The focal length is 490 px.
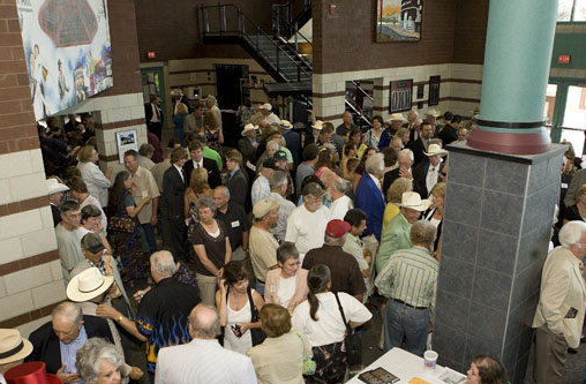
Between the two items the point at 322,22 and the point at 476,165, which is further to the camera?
the point at 322,22

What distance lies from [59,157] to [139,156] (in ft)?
8.22

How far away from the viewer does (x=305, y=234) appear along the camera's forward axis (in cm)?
559

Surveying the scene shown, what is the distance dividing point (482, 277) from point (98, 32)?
725 centimetres

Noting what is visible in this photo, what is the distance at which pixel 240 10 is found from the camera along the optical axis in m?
18.3

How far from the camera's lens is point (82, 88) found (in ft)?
25.0

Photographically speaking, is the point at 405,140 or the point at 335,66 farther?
the point at 335,66

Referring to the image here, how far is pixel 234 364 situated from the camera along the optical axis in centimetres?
325

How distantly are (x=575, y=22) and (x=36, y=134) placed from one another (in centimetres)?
1438

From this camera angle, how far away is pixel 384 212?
20.4ft

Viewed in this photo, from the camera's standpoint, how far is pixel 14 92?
4.62m

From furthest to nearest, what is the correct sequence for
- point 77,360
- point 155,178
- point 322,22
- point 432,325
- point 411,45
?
point 411,45
point 322,22
point 155,178
point 432,325
point 77,360

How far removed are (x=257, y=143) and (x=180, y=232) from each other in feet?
9.46

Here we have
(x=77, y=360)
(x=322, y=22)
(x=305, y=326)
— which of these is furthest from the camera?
(x=322, y=22)

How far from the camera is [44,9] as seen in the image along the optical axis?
6.13m

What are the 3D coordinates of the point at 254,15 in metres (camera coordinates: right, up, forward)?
(-1.48, 6.83, 19.25)

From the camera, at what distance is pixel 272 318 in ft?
11.4

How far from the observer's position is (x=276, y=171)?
6613 mm

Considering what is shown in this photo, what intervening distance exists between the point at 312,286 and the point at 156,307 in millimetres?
1298

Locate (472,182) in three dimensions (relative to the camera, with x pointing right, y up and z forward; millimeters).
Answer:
(1537, 79, 4162)

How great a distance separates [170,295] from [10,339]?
45.7 inches

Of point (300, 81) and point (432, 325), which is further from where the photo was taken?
point (300, 81)

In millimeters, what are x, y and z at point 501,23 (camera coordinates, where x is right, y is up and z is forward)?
(1667, 1347, 3901)
